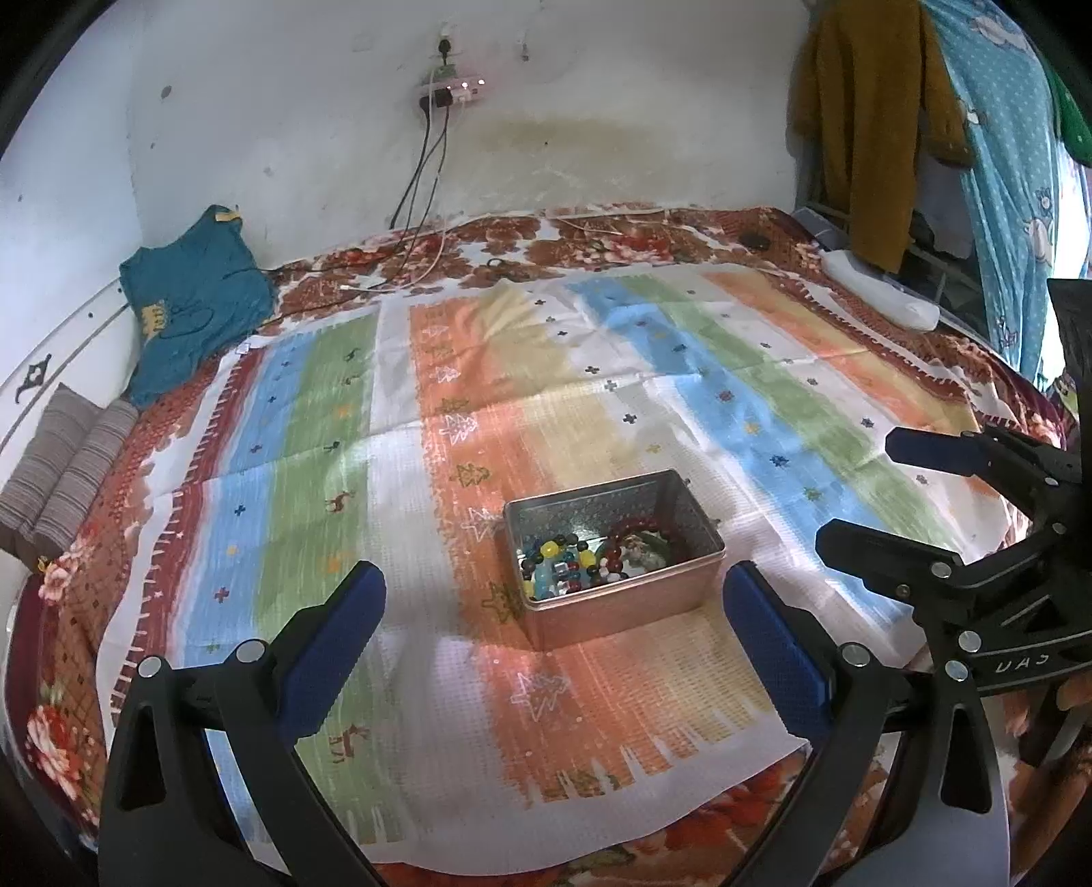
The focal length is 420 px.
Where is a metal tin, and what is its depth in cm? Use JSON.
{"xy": [600, 611], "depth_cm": 25.6}
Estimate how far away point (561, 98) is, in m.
0.81
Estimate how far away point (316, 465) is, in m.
0.41
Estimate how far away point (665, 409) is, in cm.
47.5
